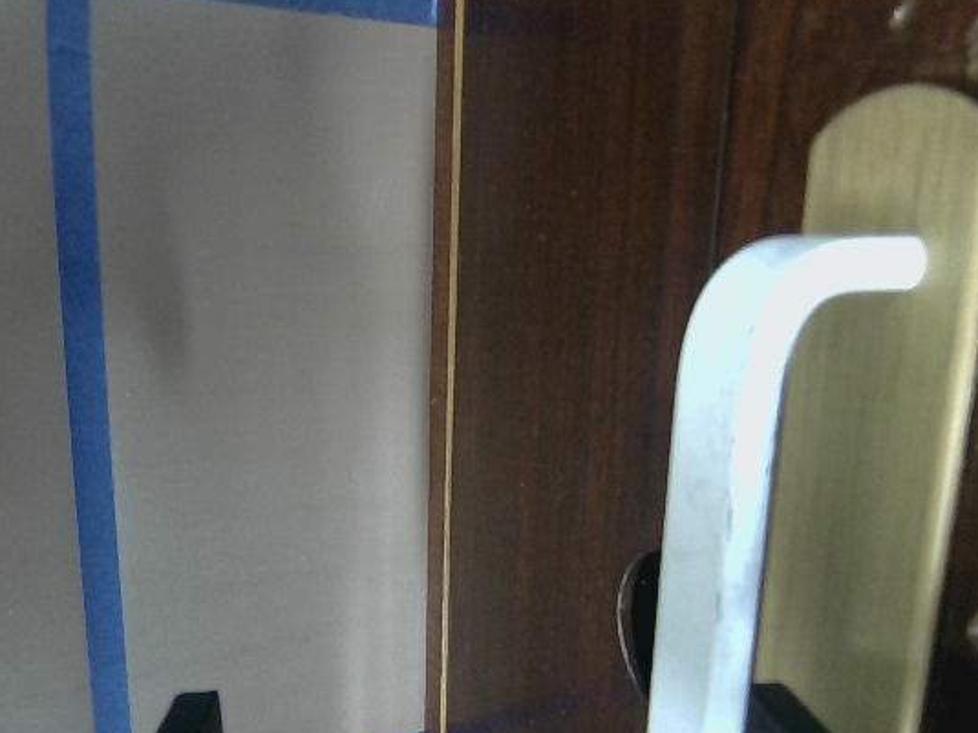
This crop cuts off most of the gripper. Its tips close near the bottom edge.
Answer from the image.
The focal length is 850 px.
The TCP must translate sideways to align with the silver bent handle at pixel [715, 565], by 3.1cm right.
